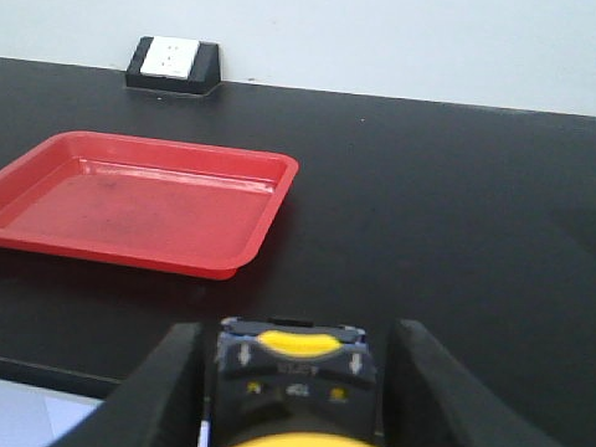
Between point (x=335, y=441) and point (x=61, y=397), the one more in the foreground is point (x=335, y=441).
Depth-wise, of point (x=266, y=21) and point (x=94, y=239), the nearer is point (x=94, y=239).
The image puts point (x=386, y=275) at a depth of sixty-one centimetres.
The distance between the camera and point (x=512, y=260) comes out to sixty-four centimetres.
